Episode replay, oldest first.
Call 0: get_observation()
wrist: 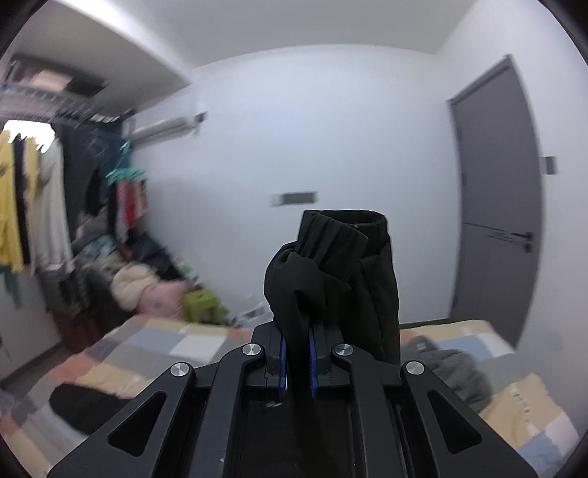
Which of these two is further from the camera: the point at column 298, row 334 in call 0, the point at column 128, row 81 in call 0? point at column 128, row 81 in call 0
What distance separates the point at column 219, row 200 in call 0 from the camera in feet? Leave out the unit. 5.7
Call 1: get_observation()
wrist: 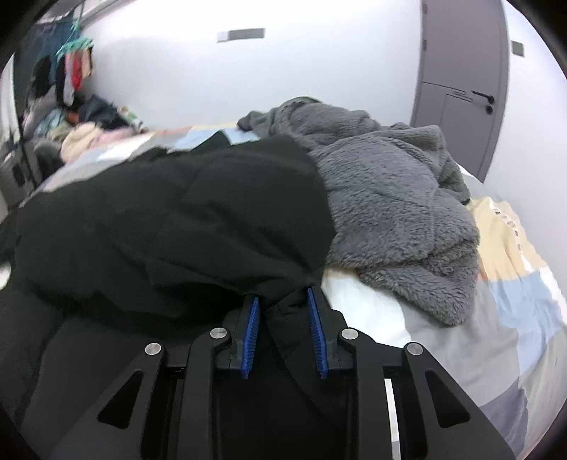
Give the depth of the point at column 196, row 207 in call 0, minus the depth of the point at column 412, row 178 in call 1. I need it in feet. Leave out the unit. 5.1
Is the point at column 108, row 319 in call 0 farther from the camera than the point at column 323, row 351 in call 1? Yep.
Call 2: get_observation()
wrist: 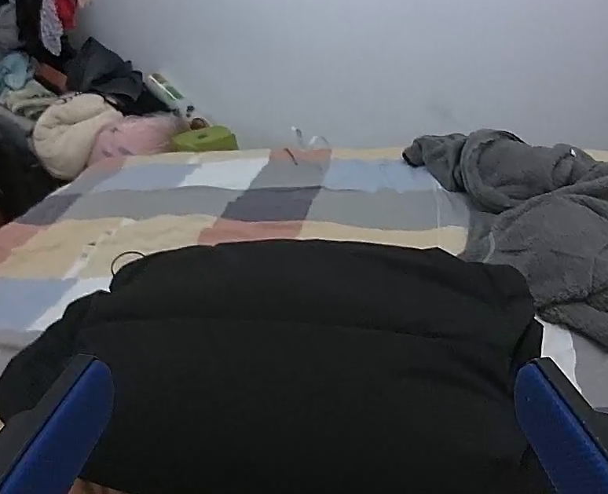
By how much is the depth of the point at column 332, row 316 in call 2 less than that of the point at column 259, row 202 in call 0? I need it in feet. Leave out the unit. 4.3
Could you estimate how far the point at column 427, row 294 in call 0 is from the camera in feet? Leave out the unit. 5.4
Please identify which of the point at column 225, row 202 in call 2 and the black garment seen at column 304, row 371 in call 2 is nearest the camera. black garment seen at column 304, row 371 in call 2
